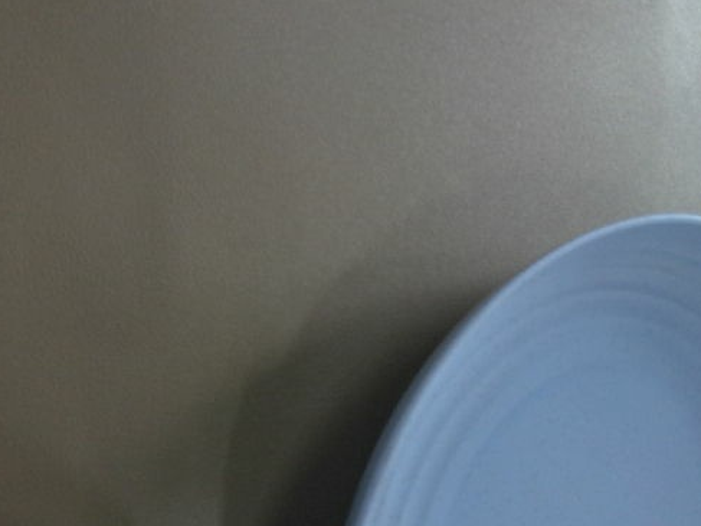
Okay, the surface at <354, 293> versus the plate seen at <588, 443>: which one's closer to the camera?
The surface at <354, 293>.
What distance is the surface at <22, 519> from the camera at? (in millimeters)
141 mm.
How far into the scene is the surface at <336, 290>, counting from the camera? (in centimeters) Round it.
18 cm.
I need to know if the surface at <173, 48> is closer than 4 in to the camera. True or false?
False.
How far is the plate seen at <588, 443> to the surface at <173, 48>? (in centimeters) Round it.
17 cm.
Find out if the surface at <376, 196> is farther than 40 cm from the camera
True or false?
False.
